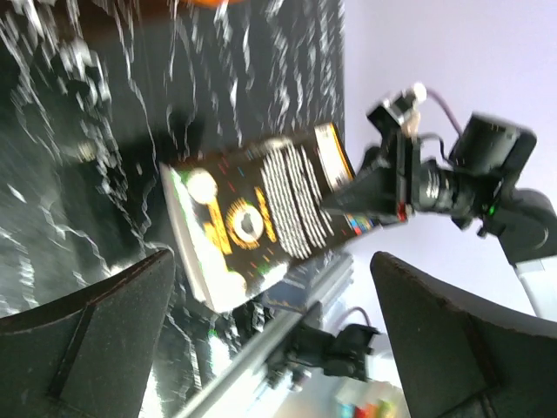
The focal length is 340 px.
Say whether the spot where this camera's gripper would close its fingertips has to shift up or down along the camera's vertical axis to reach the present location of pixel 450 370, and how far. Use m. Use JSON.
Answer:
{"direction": "down", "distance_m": 0.020}

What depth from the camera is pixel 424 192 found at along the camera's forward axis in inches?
14.17

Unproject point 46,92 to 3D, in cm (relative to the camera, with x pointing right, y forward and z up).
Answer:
(-17.2, 24.7, 8.8)

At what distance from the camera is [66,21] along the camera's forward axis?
0.833ft

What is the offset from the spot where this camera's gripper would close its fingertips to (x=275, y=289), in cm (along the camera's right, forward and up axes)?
(-0.5, 38.0, -10.1)

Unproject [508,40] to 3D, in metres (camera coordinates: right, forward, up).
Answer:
(0.399, 0.585, 0.299)

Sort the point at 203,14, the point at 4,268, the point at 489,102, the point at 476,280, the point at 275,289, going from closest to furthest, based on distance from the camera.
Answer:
the point at 4,268
the point at 203,14
the point at 275,289
the point at 489,102
the point at 476,280

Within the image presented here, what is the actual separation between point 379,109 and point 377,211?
13.3 cm

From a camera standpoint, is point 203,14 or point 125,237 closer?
point 125,237

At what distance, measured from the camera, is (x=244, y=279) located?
0.300m

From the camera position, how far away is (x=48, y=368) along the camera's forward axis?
6.6 centimetres

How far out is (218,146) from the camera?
16.20 inches

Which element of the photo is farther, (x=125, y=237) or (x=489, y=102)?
(x=489, y=102)

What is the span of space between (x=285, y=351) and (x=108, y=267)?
390 mm

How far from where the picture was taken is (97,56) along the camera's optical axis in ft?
0.903

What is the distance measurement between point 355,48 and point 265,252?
0.582 meters

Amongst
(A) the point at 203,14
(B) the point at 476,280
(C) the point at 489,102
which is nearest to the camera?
(A) the point at 203,14

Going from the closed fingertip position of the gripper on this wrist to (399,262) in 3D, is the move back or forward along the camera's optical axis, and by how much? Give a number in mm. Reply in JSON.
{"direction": "back", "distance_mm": 27}

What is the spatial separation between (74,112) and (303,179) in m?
0.206

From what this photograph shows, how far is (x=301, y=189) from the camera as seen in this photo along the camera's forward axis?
0.339 metres

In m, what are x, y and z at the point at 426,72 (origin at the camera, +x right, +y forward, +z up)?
(0.288, 0.663, 0.275)

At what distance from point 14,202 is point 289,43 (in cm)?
43.2

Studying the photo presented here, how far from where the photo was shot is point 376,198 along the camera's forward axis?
358 mm

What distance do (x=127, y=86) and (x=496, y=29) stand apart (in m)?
0.627

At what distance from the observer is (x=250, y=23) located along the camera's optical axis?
0.438 metres

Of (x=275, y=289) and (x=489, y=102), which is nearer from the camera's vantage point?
(x=275, y=289)

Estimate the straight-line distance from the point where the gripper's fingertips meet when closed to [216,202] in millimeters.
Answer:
152
